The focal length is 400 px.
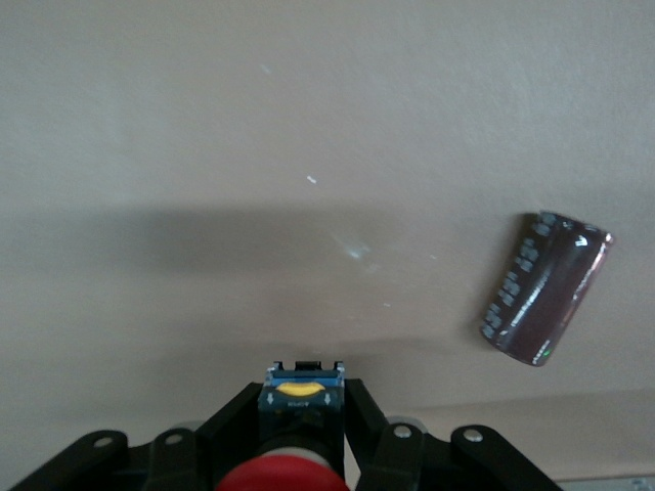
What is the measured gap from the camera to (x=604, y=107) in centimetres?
16.8

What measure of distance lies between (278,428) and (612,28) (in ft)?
0.663

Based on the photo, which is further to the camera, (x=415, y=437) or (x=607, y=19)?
(x=607, y=19)

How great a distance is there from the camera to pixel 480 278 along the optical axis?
7.25 inches

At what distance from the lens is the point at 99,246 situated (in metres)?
0.187

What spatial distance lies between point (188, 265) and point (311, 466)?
0.117 m

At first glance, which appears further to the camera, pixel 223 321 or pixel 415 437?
pixel 223 321

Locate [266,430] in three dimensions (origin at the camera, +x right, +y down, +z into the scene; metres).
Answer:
(-0.021, 0.058, 0.127)

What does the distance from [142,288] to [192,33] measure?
118mm

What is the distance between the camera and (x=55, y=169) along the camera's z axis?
0.181m

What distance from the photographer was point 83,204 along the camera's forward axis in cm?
18.4

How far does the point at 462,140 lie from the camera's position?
17.3cm

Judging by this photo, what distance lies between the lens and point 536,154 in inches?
6.80

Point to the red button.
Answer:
(292, 479)

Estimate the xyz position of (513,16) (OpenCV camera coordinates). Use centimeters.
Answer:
(7.5, -9.6, 16.2)

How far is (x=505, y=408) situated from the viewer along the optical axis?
0.196m

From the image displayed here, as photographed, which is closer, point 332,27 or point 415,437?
point 415,437

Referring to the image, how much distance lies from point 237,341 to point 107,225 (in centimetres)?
8.2
